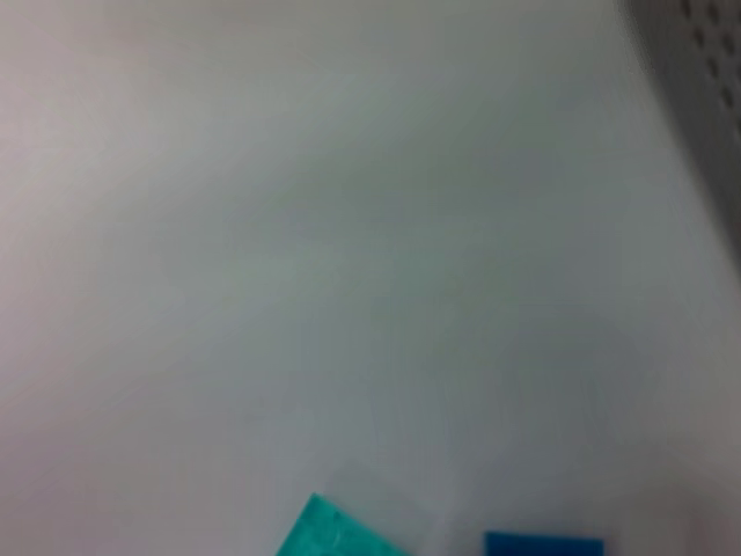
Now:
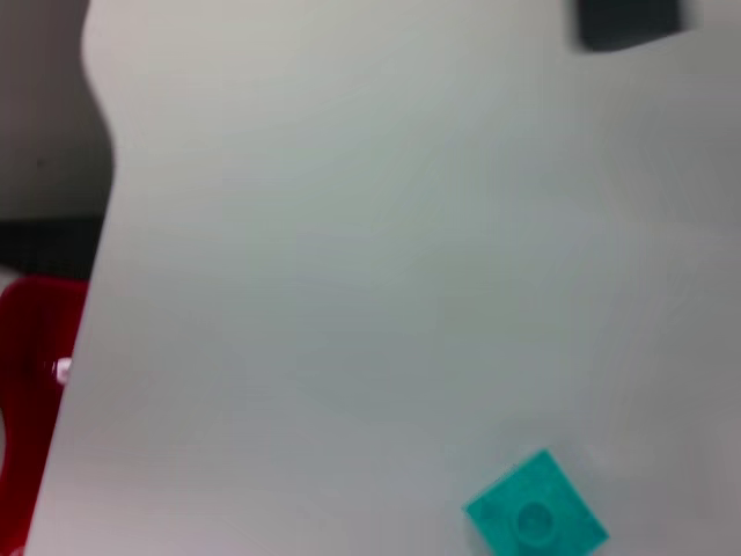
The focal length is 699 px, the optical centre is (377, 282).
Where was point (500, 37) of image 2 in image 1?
[147, 90]
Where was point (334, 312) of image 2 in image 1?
[59, 448]
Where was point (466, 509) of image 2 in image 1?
out of view
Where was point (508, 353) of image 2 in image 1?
[261, 411]
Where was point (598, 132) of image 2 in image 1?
[277, 147]
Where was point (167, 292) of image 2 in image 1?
out of view
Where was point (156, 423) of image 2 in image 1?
out of view
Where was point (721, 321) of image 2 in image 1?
[461, 285]
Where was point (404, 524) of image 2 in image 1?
out of view
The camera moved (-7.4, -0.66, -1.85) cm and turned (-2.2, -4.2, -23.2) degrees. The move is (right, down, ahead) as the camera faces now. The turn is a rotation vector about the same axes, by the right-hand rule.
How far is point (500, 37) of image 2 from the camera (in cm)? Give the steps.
Same point in image 1: (147, 90)
Lens distortion: small
Without the rotation = (147, 90) rotated by (2.2, 4.2, 23.2) degrees = (297, 0)
Disparity in x = 297 - 500 = -203 px
Pixels from centre = 297 - 377 = -80 px
Depth = (focal length * move right - pixels from centre * move ahead) / disparity = (699 * (-7.4) - (-80) * (-1.85)) / (-203) = (-5172.6 - 148) / (-203) = -5320.6 / (-203) = 26.2 cm
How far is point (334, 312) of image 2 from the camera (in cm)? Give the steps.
Same point in image 1: (59, 448)
Lens distortion: small
Without the rotation = (59, 448) rotated by (2.2, 4.2, 23.2) degrees = (87, 293)
Disparity in x = 87 - 334 = -247 px
Pixels from centre = 87 - 377 = -290 px
Depth = (focal length * move right - pixels from centre * move ahead) / disparity = (699 * (-7.4) - (-290) * (-1.85)) / (-247) = (-5172.6 - 536.5) / (-247) = -5709.1 / (-247) = 23.1 cm
